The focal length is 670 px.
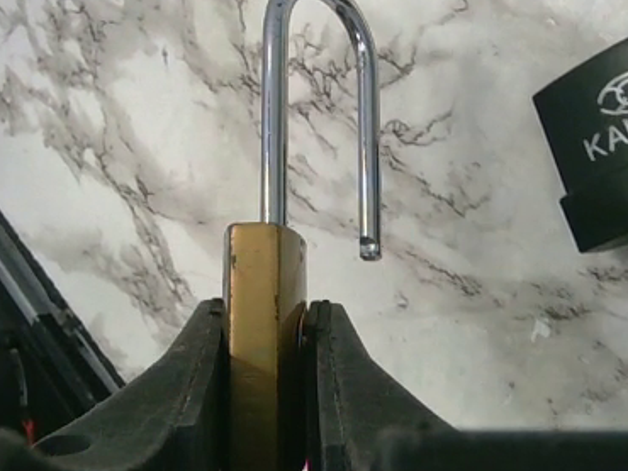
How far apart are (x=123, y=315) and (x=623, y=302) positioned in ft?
0.848

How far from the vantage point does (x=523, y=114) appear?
0.211 m

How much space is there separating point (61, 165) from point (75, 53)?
67mm

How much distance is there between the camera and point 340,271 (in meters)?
0.263

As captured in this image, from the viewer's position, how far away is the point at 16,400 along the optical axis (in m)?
0.410

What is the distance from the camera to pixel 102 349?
37.9cm

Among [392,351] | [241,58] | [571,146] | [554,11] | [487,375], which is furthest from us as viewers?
[241,58]

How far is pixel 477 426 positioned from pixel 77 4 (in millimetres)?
312

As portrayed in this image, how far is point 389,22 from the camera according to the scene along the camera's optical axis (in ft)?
0.793

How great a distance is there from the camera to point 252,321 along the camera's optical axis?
11.4cm

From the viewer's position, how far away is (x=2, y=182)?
449 mm

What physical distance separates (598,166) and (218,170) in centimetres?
17.8

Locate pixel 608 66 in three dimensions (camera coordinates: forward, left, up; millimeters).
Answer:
(170, -75, 43)

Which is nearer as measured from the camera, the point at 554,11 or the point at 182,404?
the point at 182,404

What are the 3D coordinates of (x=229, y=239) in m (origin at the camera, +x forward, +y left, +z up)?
(0.116, 0.015, -0.001)

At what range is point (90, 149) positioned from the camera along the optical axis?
0.375 metres

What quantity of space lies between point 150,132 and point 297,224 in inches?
4.32

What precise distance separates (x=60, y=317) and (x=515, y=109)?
30.9 centimetres

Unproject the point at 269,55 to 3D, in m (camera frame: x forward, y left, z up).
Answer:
(0.165, 0.011, 0.045)

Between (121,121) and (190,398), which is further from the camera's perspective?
(121,121)

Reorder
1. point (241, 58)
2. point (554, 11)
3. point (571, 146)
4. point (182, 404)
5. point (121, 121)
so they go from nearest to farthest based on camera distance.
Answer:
point (182, 404), point (571, 146), point (554, 11), point (241, 58), point (121, 121)

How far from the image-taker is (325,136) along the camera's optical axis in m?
0.265
